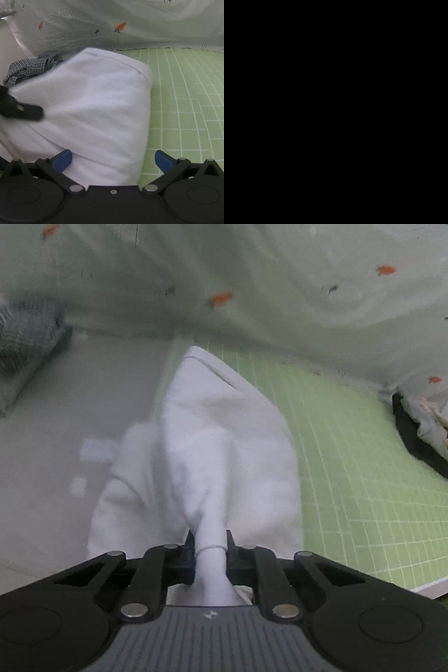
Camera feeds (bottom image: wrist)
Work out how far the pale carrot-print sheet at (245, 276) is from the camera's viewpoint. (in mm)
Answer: 496
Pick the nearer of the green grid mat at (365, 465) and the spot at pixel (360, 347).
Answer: green grid mat at (365, 465)
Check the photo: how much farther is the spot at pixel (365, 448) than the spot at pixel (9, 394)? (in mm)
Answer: 209
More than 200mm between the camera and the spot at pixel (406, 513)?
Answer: Yep
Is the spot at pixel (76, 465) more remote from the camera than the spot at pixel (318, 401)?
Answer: Nope
